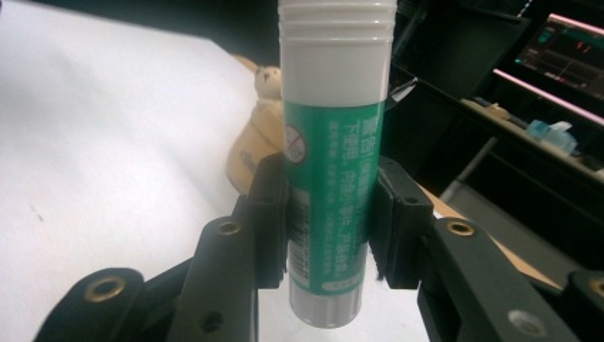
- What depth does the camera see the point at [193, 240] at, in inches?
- 7.9 in
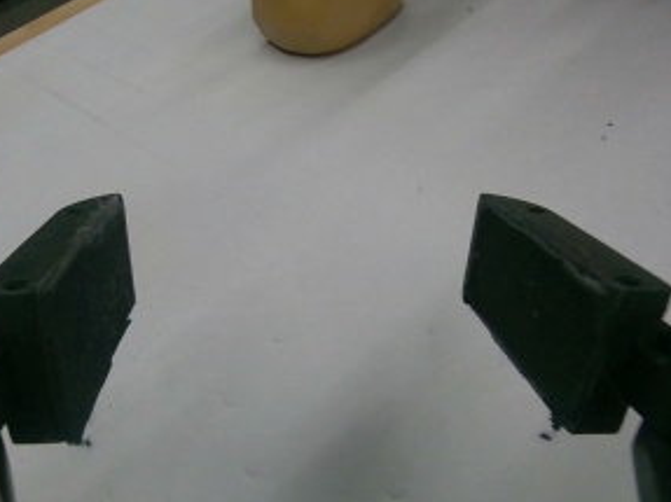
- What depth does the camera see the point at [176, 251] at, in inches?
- 7.3 in
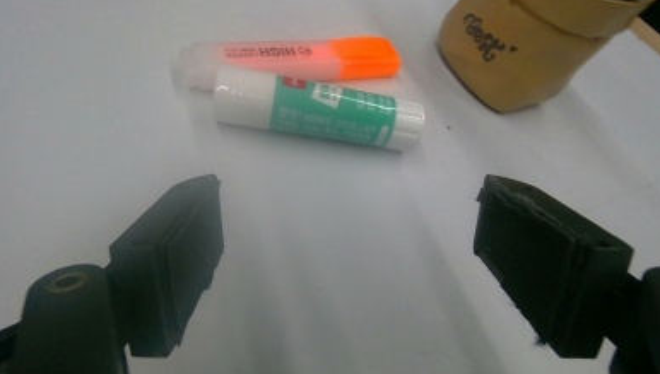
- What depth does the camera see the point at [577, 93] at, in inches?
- 10.6 in
